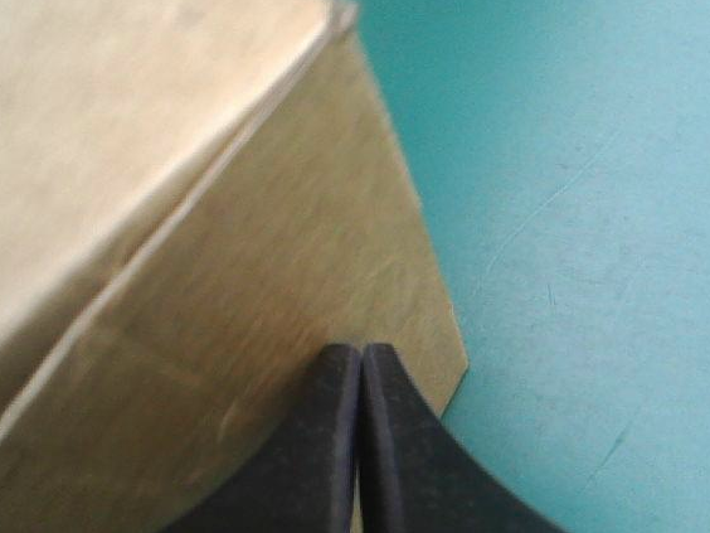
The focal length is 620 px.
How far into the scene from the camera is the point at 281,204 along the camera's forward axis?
3.68 inches

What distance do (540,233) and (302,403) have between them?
0.177 metres

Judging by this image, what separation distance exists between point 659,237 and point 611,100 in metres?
0.062

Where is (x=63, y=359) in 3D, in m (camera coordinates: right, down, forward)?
(-0.033, 0.011, 0.073)

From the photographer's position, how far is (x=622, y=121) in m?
0.254

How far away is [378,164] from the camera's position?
0.369ft

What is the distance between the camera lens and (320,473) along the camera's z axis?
78 mm

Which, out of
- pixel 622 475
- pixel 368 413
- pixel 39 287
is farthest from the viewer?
pixel 622 475

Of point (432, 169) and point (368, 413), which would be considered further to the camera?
point (432, 169)

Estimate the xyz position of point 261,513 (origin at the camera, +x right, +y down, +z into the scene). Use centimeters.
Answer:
(-1.0, 2.6, 6.8)

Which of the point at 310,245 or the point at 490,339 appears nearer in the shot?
the point at 310,245

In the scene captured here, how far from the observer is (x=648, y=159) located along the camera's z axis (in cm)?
24.6

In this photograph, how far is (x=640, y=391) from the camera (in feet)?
0.735

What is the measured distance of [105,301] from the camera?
2.91 inches

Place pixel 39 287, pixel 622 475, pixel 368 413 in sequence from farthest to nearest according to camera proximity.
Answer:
pixel 622 475, pixel 368 413, pixel 39 287

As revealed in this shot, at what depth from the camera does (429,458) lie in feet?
0.268

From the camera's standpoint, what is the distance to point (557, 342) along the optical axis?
0.236m

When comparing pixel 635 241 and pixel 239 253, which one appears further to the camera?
pixel 635 241

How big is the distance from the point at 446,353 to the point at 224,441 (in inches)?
4.26

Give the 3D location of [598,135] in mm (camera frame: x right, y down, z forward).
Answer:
(100, -54, 254)

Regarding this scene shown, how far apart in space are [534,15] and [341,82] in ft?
0.722

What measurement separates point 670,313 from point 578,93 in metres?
0.098

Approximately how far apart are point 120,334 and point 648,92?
0.245 meters
